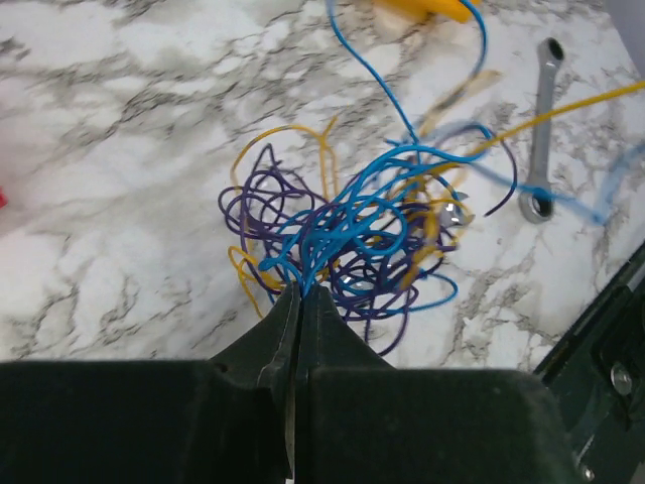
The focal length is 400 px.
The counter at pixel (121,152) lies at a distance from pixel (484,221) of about 281 millimeters.
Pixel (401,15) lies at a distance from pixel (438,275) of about 234 millimeters.
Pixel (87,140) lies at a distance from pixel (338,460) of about 240 millimeters.
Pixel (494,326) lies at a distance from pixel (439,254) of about 77 millimeters.
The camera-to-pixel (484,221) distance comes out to 341 millimeters.
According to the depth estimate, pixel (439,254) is 310 millimeters from the camera.
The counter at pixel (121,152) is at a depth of 221 millimeters.
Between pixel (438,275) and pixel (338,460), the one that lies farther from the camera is pixel (438,275).
